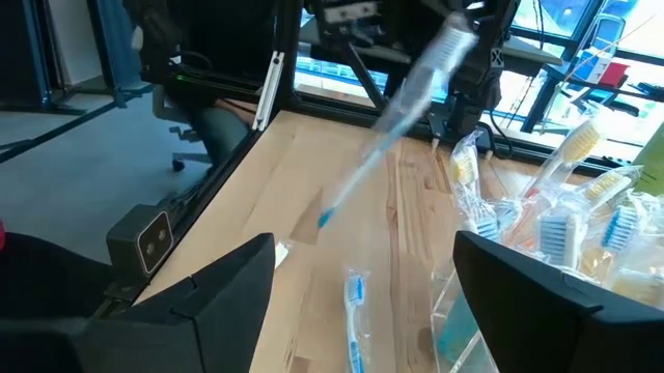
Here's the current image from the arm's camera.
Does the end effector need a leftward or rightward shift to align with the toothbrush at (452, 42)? It's right for the toothbrush at (452, 42).
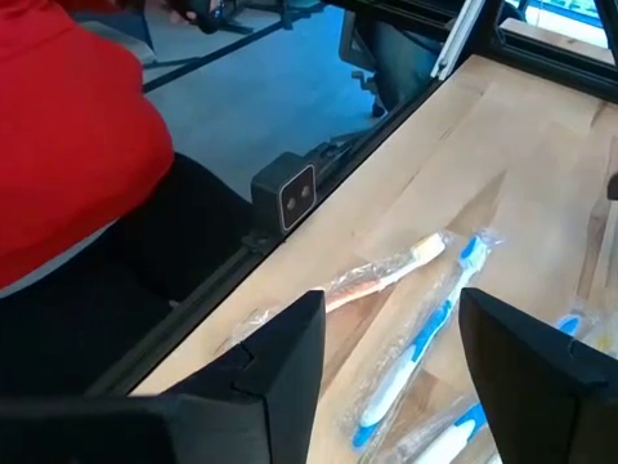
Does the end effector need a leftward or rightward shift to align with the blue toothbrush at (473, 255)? It's right for the blue toothbrush at (473, 255).
